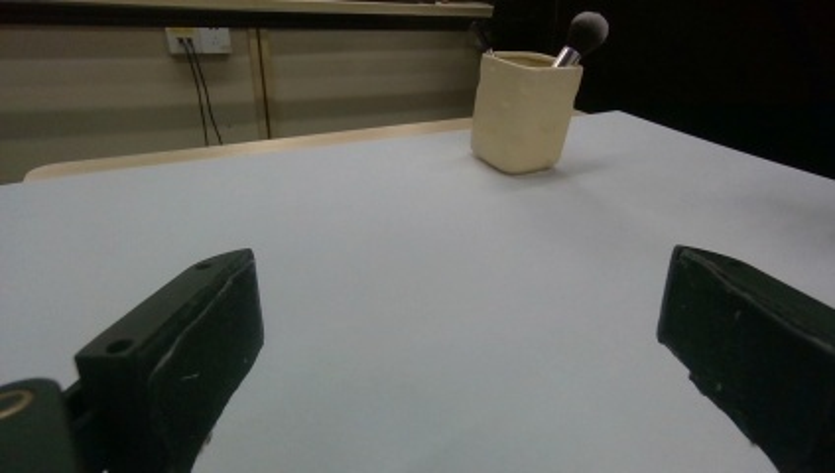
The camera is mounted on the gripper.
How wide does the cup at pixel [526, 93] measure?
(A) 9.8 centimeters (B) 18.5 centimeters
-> (A) 9.8 centimeters
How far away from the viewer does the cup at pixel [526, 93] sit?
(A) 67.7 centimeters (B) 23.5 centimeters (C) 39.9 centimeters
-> (C) 39.9 centimeters
